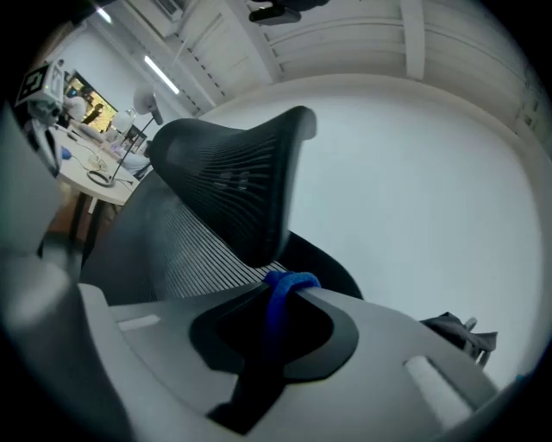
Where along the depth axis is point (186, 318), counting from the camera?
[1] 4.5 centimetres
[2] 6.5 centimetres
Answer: 1
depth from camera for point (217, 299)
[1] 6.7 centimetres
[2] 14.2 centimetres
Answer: 1
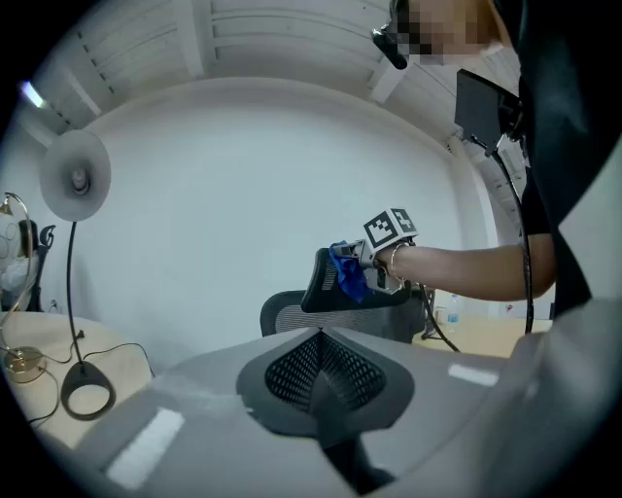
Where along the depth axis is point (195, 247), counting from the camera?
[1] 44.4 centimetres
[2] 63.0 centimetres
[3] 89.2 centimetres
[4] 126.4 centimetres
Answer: 2
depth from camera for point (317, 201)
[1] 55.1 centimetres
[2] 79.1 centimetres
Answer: 2
